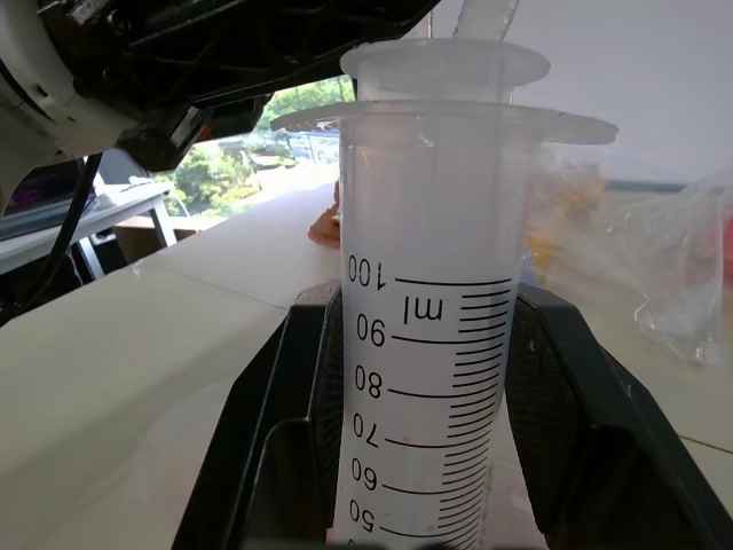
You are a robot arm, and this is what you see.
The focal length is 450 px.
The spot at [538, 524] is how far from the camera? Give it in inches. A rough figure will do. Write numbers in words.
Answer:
Three inches
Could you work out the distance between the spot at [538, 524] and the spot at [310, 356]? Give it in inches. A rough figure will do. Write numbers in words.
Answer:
Two inches
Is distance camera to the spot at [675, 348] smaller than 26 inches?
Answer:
Yes
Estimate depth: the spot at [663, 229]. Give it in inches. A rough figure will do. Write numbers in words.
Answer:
Fifteen inches
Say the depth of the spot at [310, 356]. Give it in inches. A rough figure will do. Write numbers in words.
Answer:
Three inches
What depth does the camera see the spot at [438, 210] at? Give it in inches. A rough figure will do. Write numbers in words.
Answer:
Three inches
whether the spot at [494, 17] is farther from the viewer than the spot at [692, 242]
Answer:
No
